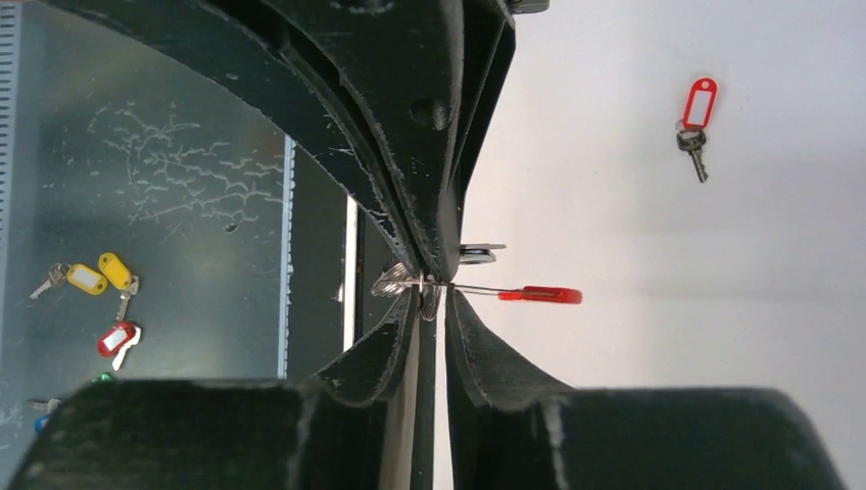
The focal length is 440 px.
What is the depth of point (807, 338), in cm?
39.7
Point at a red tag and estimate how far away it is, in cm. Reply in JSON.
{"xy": [702, 96], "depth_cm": 40.7}
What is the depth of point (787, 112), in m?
0.408
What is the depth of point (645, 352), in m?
0.414
